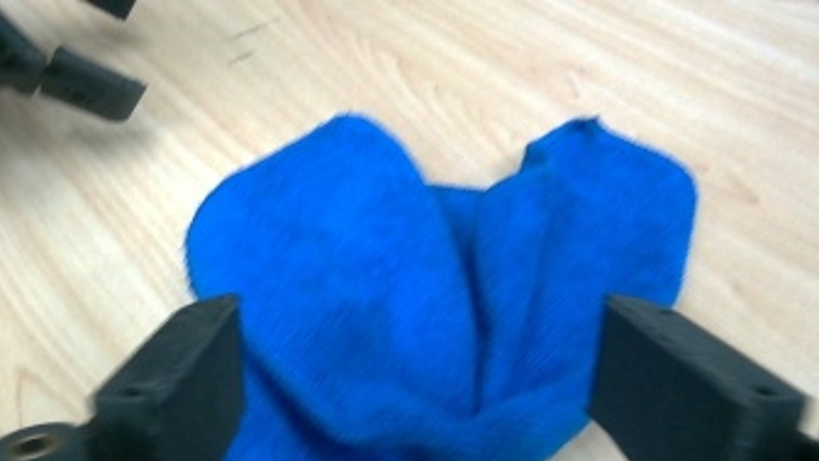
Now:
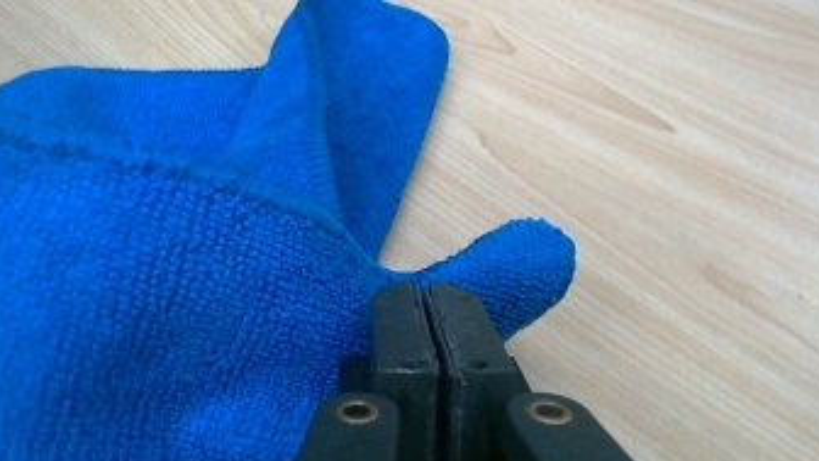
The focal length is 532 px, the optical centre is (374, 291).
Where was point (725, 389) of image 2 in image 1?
out of view
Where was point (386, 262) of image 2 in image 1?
hidden
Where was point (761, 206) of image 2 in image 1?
out of view
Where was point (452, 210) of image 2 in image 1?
hidden
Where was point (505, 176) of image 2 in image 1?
[766, 329]
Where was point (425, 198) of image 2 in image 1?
hidden
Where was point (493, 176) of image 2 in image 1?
[753, 328]
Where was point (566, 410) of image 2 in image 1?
on the gripper
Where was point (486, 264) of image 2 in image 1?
out of view
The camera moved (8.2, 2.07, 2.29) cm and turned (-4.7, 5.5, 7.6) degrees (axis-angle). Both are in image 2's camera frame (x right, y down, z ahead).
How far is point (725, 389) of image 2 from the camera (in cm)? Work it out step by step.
Same point in image 1: out of view, so can't triangulate
Depth by eye: about 15.5 cm
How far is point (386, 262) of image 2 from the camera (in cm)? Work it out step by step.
Same point in image 1: hidden, so can't triangulate
Depth by eye: about 17.4 cm
